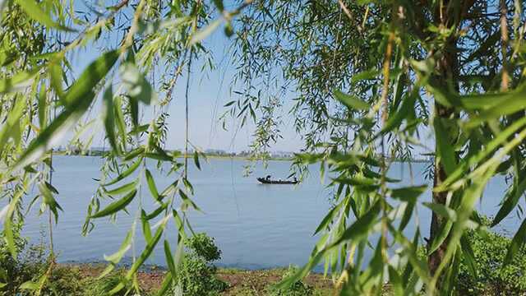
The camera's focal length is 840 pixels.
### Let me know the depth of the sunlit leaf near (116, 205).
1.31 metres

